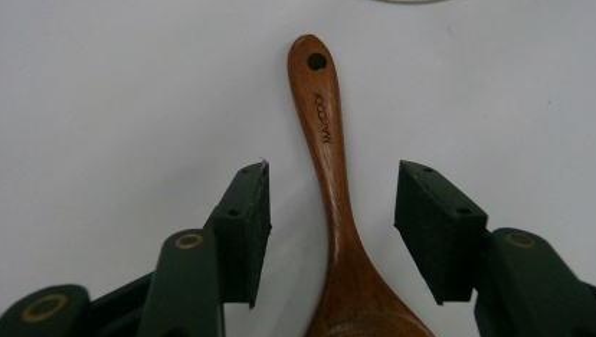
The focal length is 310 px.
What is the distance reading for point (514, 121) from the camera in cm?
15.7

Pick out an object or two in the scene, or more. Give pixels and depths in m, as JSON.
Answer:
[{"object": "wooden spoon", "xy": [334, 212], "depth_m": 0.137}]

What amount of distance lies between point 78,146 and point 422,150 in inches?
6.75

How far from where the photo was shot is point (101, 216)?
0.483 feet

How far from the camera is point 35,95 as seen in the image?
0.534 ft

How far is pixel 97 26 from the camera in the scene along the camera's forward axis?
173 mm

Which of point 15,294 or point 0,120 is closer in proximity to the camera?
point 15,294

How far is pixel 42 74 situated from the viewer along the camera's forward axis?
0.544ft

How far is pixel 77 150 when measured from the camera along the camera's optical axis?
15.5 centimetres

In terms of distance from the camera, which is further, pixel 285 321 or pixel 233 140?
pixel 233 140

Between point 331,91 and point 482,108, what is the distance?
3.14 inches

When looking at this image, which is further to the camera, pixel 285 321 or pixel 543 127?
pixel 543 127

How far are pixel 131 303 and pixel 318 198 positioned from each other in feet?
0.314

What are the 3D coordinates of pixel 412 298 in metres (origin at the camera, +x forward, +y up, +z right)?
(0.137, -0.058, 0.051)

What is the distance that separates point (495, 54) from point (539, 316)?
0.526 ft

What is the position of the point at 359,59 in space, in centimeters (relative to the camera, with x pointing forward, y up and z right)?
(16.7, 5.8, 3.3)

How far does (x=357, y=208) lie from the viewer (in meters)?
0.147

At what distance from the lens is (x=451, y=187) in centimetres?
8.2
